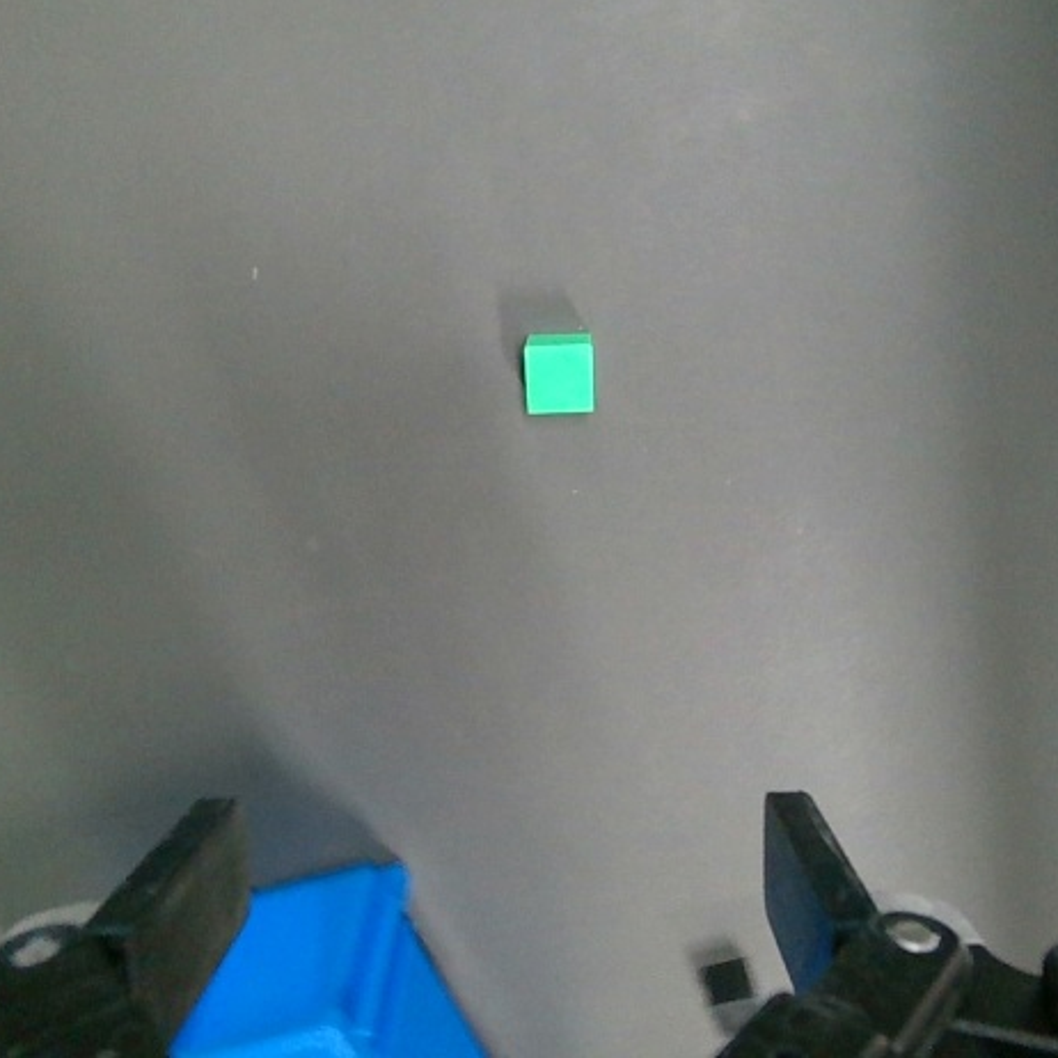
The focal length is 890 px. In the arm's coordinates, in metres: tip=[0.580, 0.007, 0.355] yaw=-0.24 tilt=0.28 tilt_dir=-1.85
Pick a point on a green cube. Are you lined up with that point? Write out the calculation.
Green cube: pixel (559, 358)
Where the gripper would land: (549, 410)
Gap right in the image ≈ 0.006 m
Gap up in the image ≈ 0.028 m
Image right, in the arm's axes = (cos(yaw), sin(yaw)) = (cos(-0.24), sin(-0.24)) = (0.971, -0.238)
Image up, in the arm's axes = (-sin(yaw), cos(yaw)) = (0.238, 0.971)
Move = gap right * image right + gap up * image up = 0.006 * (0.971, -0.238) + 0.028 * (0.238, 0.971) = (0.012, 0.026) m
Target = tip + move = (0.580, 0.007) + (0.012, 0.026) = (0.592, 0.033) m
Distance to move = sqrt(0.012^2 + 0.026^2) = 0.029 m
Lined up (within 0.02 m)? 0.029 >= 0.02, so no
